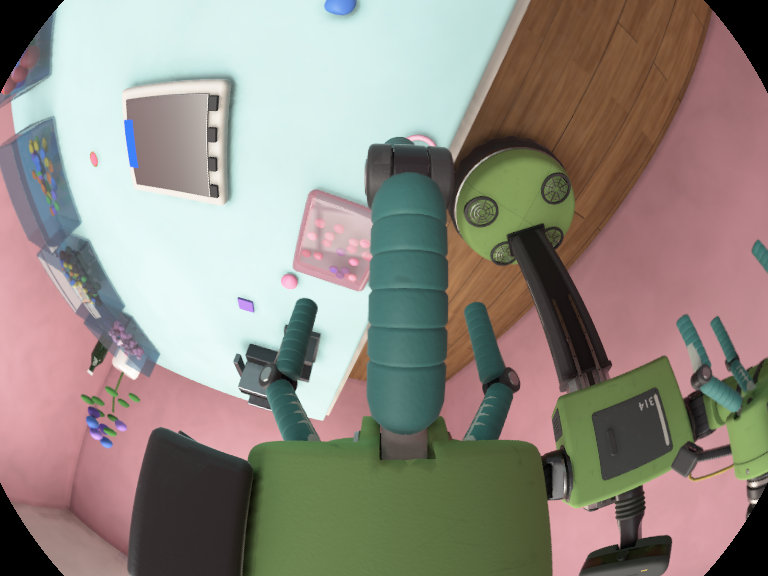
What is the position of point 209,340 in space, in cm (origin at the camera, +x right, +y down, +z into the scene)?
(-64.5, 19.4, 79.7)

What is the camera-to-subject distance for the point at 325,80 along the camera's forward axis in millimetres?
254

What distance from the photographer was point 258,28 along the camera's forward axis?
0.614 ft

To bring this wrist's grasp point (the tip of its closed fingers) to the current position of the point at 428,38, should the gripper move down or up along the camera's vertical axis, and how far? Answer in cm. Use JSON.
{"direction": "up", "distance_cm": 29.0}

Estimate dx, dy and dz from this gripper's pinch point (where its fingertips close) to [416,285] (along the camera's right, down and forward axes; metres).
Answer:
(0.000, 0.010, -0.092)

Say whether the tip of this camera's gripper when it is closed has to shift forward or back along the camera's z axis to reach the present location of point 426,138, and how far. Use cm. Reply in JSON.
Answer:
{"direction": "forward", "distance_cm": 17.2}

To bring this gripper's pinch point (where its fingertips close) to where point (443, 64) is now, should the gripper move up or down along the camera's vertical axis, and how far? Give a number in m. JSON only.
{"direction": "up", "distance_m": 0.265}

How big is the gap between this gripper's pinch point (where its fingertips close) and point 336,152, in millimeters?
281

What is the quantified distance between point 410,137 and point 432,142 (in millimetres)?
30

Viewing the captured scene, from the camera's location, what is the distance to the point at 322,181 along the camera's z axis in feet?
1.201

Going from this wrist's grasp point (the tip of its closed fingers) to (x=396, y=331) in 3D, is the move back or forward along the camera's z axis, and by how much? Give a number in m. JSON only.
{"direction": "back", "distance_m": 0.092}

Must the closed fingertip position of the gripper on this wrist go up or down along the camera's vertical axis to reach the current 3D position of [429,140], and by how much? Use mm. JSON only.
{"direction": "up", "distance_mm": 186}

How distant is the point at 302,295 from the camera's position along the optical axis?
56.3cm

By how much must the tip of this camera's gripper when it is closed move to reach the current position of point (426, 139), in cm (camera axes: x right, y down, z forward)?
(5.2, -18.7, 17.2)

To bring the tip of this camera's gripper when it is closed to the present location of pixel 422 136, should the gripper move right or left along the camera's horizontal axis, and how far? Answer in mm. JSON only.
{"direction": "right", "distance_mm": 46}

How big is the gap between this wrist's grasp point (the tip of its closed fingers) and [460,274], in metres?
1.416

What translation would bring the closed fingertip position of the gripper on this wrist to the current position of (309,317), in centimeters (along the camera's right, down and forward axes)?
(-4.6, 2.7, 0.7)

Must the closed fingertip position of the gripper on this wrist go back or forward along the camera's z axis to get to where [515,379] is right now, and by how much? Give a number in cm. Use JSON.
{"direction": "back", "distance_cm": 1.9}
